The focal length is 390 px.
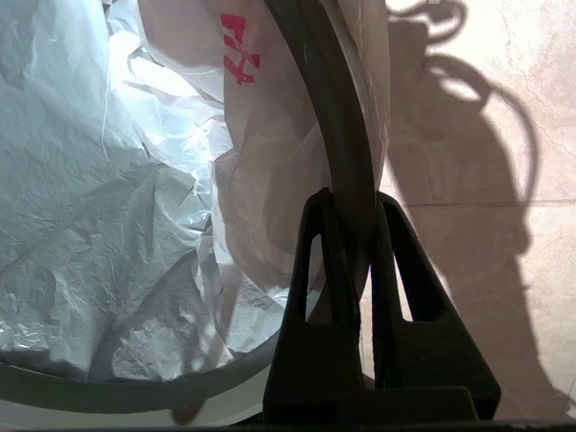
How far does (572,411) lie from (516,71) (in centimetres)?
54.6

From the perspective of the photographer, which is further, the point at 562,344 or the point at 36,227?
the point at 562,344

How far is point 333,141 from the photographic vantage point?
10.3 cm

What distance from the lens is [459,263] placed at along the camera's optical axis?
17.49 inches

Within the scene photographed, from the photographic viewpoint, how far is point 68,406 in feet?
0.612

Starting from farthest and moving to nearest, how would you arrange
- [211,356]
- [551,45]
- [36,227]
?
[551,45] > [36,227] > [211,356]

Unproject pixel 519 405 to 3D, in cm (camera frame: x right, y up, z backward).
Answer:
(35.8, -29.4, -56.7)

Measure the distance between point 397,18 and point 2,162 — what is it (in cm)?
29.6

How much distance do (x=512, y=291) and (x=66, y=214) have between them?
0.467 metres

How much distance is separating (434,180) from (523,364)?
0.329 metres

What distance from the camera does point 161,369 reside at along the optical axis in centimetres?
19.3

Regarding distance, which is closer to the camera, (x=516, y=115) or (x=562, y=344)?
(x=516, y=115)

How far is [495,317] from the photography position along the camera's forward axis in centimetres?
48.0

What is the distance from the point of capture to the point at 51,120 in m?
0.210

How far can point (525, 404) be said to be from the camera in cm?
56.3

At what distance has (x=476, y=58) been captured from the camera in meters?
0.325

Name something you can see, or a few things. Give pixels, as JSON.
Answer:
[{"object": "red characters", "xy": [239, 48]}]

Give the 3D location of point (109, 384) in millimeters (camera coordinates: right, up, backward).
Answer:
(-87, -82, -196)
